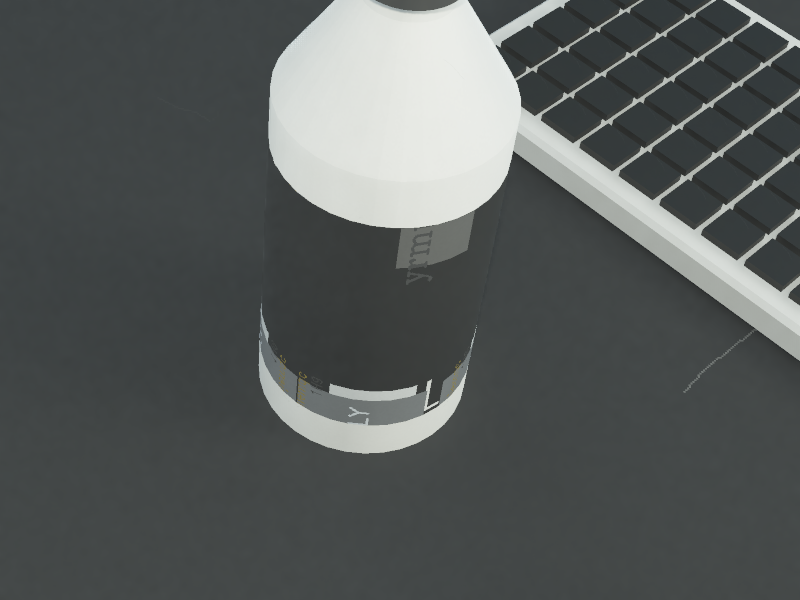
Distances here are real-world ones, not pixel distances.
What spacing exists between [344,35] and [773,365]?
0.215 meters

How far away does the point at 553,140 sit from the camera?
0.562m

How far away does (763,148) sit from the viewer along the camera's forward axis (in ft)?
1.856

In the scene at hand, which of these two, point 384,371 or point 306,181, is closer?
point 306,181

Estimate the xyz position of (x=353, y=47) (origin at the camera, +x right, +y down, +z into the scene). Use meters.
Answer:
(-0.012, -0.063, 0.382)

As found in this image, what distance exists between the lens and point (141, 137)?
1.845 ft

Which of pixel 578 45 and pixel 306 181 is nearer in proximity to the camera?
pixel 306 181

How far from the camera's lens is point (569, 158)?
55.6 centimetres

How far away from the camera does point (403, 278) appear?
1.369 ft

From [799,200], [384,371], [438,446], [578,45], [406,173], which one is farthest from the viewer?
[578,45]

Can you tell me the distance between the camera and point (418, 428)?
1.568 feet

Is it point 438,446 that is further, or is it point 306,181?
point 438,446

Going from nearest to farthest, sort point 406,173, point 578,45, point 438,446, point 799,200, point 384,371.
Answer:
point 406,173
point 384,371
point 438,446
point 799,200
point 578,45

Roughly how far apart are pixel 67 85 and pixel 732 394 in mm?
271

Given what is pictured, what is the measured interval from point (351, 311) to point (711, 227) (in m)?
0.166

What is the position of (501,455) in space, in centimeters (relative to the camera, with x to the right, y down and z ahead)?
(3.2, 4.9, 48.4)

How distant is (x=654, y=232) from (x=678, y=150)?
0.039 m

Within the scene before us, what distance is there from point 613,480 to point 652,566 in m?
0.032

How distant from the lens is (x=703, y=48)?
23.65 inches

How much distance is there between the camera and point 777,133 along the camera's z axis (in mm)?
572

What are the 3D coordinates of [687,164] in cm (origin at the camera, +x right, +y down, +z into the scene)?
(10.5, -4.9, 55.6)

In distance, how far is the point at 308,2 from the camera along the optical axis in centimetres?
62.3

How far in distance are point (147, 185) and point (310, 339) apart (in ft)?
0.430
